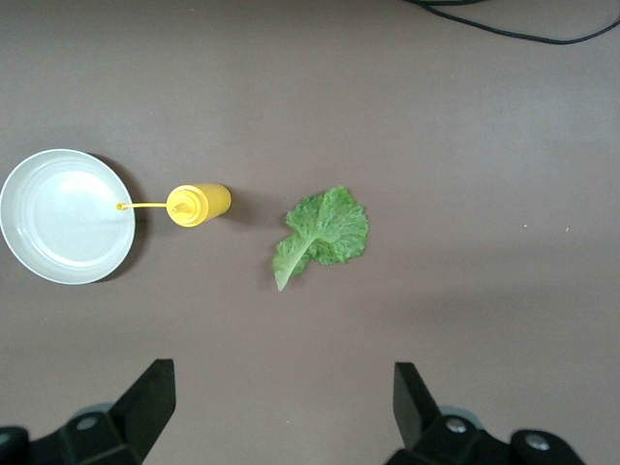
(1) Which is at less depth: the point at (264,424) or the point at (211,43)?
Solution: point at (211,43)
(2) Relative to the camera, is the point at (163,371) farther off than the point at (112,333)? (Y/N)
Solution: N
(3) From where this photo was taken, how far away is the point at (287,201) (centimeters)? Number only.
Solution: 56.6
(4) What's the camera's distance to the point at (367,238) (centimeters)? Number only.
Solution: 57.3
(5) Depth estimate for the point at (389,33), please. Use centimeters. Number only.
Solution: 53.3
